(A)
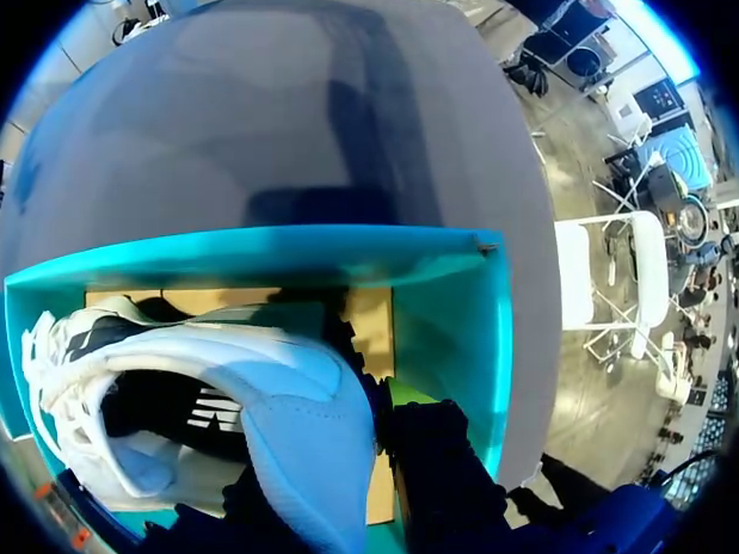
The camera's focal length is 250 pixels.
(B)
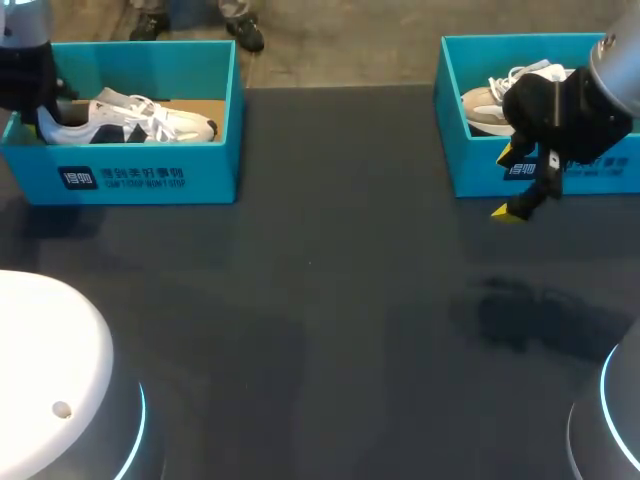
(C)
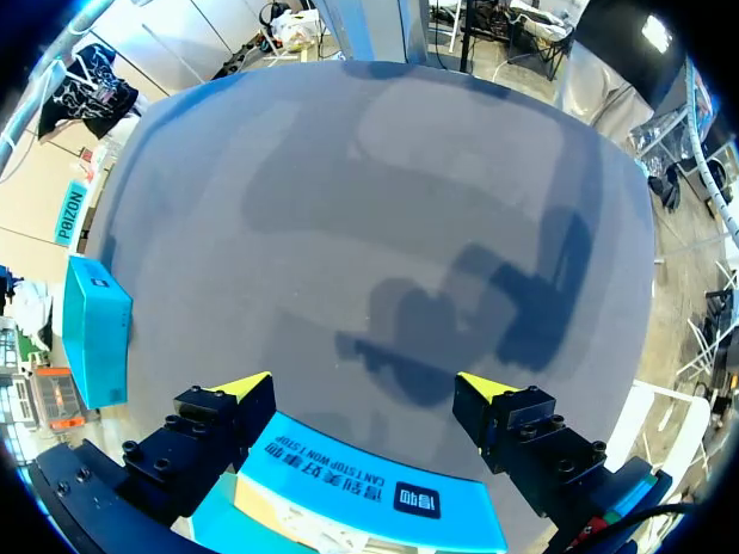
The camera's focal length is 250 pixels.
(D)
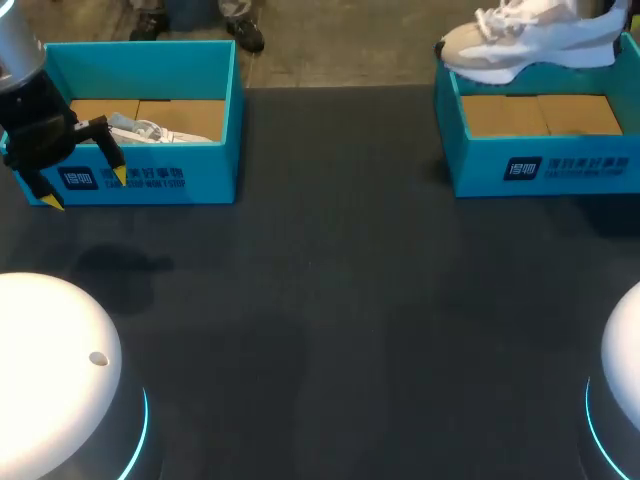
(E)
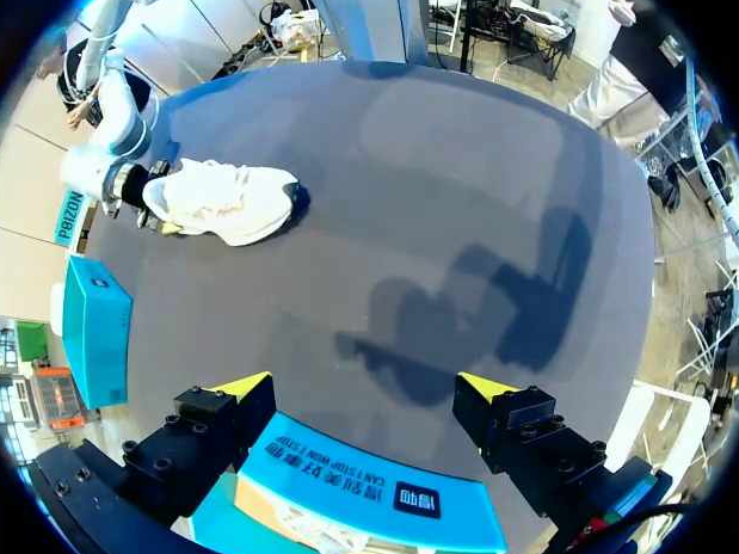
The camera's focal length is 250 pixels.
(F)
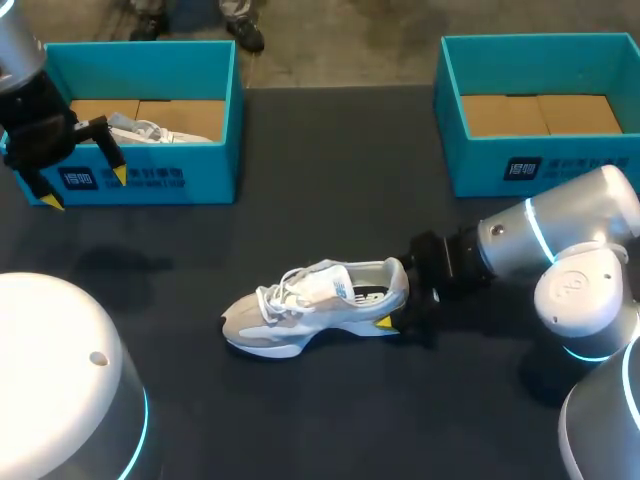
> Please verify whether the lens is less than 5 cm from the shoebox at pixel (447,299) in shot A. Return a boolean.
False
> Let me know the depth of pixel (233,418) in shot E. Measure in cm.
About 6.5 cm
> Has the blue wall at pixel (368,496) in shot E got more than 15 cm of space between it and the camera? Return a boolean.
True
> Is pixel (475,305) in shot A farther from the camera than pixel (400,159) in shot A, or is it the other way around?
Pixel (400,159) in shot A
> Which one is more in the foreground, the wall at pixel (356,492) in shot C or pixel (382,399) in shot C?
The wall at pixel (356,492) in shot C
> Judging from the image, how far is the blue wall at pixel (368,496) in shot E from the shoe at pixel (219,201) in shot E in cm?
About 40.3 cm
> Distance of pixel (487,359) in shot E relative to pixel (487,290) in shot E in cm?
About 8.5 cm
